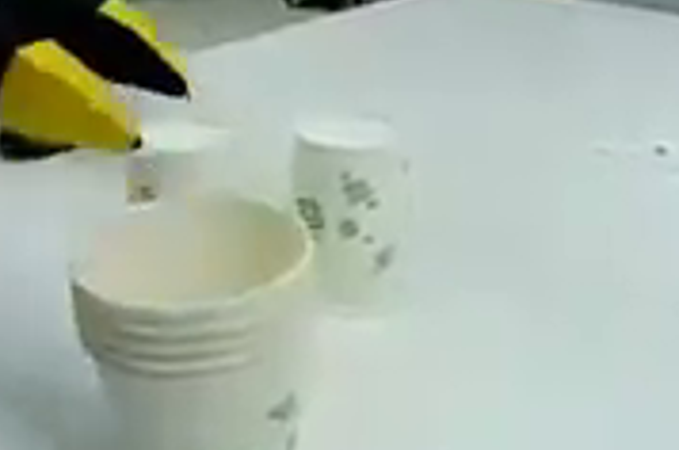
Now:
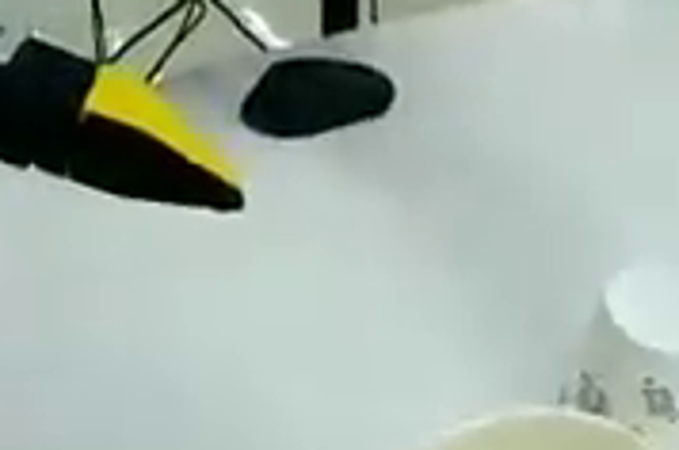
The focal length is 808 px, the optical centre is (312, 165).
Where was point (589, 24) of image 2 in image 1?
[276, 59]
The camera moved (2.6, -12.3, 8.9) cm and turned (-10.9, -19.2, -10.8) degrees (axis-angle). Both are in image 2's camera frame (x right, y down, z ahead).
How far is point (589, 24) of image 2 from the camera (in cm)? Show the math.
Same point in image 1: (276, 59)
Lens distortion: too large to triangulate
Depth by eye ~ 70.1 cm
